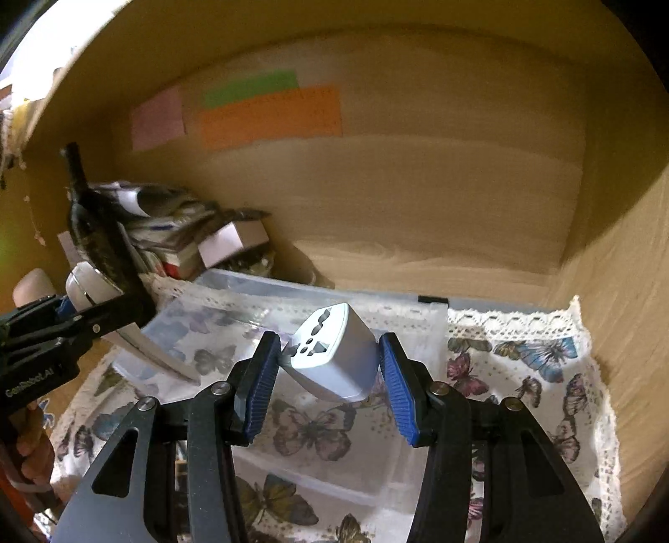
Between the spot at pixel column 251, row 194 and the spot at pixel column 445, row 319, which is nearer the lens?
Options: the spot at pixel column 445, row 319 | the spot at pixel column 251, row 194
the spot at pixel column 445, row 319
Depth of the spot at pixel column 331, row 137 from the viewer?
Options: 16.5 centimetres | 27.0 centimetres | 10.0 centimetres
27.0 centimetres
From where this photo was taken, how far away is the spot at pixel column 406, row 238?
Options: 31.7 centimetres | 6.1 centimetres | 18.3 centimetres | 10.6 centimetres
31.7 centimetres
What's the depth of the spot at pixel column 419, row 272 in this frame?
Options: 33.8 centimetres | 19.5 centimetres
33.8 centimetres
Camera-to-spot at pixel column 312, row 62 range?
Options: 21.7 centimetres | 33.8 centimetres | 81.8 centimetres | 52.6 centimetres
21.7 centimetres
